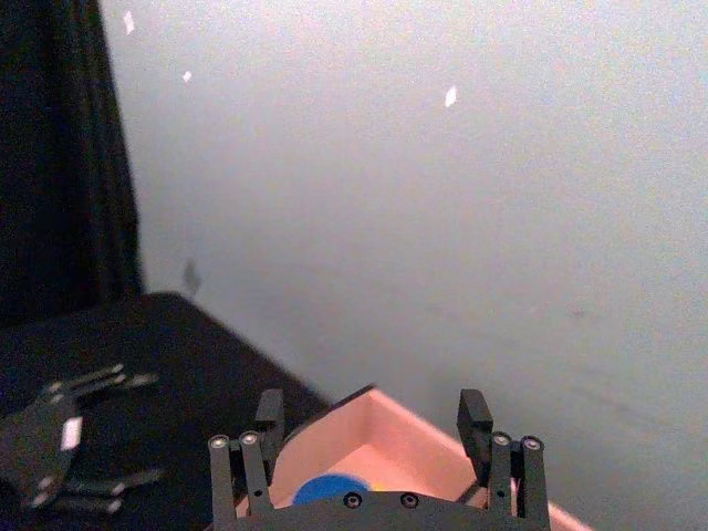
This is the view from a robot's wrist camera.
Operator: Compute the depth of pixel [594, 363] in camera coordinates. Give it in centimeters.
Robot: ~31 cm
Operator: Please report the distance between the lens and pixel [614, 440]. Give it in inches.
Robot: ~12 in
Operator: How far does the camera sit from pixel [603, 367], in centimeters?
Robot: ~31 cm
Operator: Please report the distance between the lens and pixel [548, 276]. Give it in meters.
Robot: ~0.32 m
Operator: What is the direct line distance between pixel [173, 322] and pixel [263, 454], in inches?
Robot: ~25 in
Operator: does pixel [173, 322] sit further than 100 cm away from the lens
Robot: no
